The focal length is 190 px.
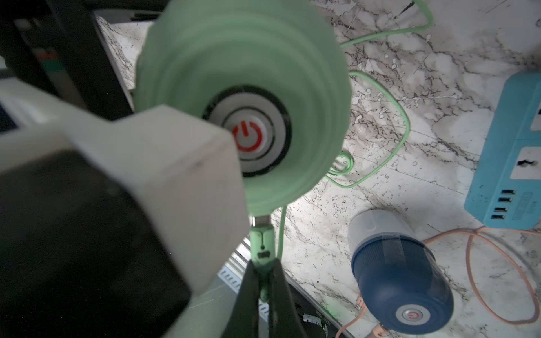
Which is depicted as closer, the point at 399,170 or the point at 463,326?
the point at 399,170

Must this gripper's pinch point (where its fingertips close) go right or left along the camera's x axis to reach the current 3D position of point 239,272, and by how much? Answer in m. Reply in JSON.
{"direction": "left", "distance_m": 0.051}

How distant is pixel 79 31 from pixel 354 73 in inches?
9.40

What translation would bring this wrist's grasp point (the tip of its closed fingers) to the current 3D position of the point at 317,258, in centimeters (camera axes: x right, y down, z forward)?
(9.7, 10.7, 24.3)

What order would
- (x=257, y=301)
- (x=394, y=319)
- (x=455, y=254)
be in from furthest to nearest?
(x=455, y=254) > (x=394, y=319) > (x=257, y=301)

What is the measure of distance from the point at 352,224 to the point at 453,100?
18.8 centimetres

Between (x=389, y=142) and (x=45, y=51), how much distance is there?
29.8cm

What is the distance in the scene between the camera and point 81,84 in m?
0.075

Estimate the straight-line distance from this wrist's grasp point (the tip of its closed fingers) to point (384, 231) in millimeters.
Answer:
208

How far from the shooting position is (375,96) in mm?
228

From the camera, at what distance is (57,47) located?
68mm

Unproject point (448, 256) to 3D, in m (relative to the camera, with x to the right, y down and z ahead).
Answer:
(0.279, 0.130, 0.285)

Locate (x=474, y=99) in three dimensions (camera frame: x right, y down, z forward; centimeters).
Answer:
(23.4, -6.7, 21.0)

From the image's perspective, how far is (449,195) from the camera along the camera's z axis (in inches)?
9.94

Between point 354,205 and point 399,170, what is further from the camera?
point 354,205

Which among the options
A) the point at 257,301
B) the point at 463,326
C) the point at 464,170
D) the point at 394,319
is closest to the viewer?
the point at 257,301

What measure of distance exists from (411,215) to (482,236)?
3.43 inches

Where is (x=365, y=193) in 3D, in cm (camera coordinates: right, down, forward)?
(14.9, 3.9, 27.6)

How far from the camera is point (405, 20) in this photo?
0.198 meters

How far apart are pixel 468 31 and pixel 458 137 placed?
10.4 cm

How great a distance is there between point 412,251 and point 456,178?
0.387 feet

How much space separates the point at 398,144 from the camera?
24.3 cm

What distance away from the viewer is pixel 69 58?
0.070 m

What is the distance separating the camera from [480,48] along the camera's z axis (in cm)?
19.4

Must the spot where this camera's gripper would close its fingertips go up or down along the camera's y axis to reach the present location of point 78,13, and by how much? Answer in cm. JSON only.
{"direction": "up", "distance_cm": 10.1}

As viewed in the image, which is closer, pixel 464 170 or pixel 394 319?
pixel 394 319

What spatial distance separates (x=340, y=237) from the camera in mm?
313
